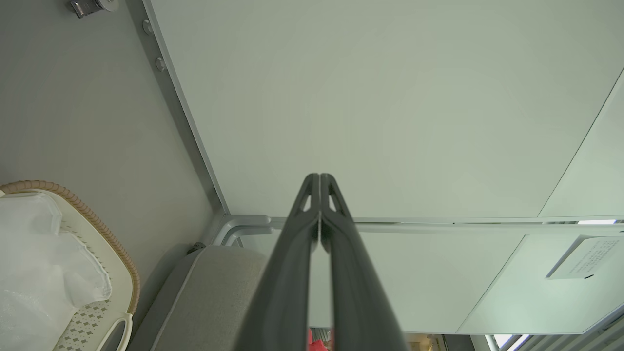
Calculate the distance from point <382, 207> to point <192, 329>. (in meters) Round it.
Looks like 0.64 meters.
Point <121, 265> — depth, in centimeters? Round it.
39 centimeters from the camera.
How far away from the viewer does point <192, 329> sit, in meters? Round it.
Roughly 0.51 meters from the viewpoint.
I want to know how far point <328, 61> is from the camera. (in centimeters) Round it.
Roughly 57 centimeters.
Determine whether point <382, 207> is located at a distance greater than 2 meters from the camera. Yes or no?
no
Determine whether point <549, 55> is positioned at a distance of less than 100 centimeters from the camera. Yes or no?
yes
